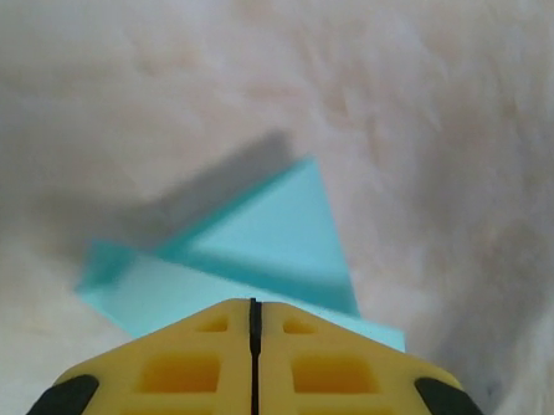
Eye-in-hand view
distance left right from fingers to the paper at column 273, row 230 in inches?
right 0.2
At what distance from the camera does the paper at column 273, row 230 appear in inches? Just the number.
6.1
